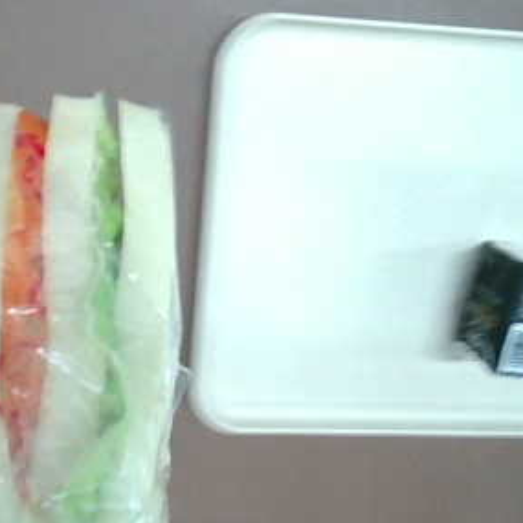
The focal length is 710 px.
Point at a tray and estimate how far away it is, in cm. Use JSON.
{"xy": [377, 202], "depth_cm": 44.7}
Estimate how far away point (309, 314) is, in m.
0.469
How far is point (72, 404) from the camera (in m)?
0.126
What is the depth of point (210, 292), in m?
0.460
